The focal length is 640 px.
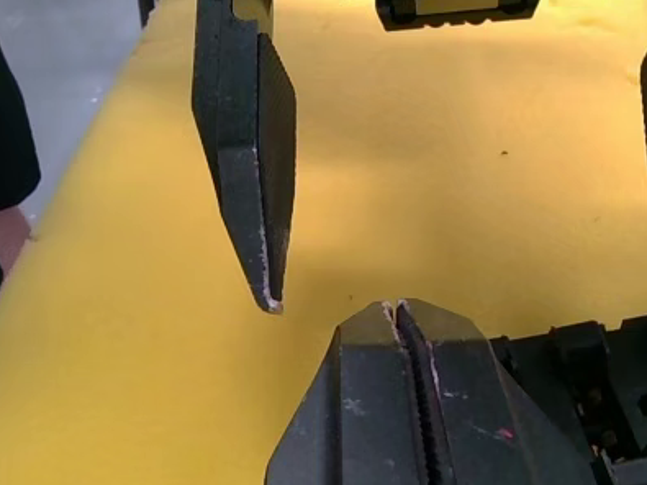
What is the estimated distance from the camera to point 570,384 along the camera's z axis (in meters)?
0.105

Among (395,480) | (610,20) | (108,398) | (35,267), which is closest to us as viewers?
(395,480)

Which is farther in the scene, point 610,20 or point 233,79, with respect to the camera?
point 610,20

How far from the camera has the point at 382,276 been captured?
0.151 meters

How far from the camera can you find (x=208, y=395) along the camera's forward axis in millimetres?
134

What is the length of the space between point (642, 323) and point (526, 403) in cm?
5.0

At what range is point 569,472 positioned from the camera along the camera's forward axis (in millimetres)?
63

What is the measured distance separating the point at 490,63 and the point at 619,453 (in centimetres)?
13.9

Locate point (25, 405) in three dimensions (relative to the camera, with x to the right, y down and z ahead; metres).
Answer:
(-0.065, 0.036, 0.141)

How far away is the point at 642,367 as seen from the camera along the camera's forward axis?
10.4 cm

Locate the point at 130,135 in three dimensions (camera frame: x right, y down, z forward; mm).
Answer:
(-61, -33, 207)

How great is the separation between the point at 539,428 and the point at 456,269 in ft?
0.274

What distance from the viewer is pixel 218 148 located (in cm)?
11.7

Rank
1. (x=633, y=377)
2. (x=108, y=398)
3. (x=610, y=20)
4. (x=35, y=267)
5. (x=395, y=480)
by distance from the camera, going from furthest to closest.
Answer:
(x=610, y=20)
(x=35, y=267)
(x=108, y=398)
(x=633, y=377)
(x=395, y=480)

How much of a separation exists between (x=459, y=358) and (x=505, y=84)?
0.464 feet

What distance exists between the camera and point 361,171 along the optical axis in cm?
17.8

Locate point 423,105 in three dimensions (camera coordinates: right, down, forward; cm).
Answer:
(3.0, -4.0, 19.5)

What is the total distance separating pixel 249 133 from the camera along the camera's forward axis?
0.118m

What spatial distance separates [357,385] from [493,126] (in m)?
0.132

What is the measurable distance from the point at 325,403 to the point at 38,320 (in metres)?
0.112

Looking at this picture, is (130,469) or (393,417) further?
(130,469)

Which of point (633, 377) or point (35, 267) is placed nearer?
point (633, 377)

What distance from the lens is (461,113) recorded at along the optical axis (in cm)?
19.0
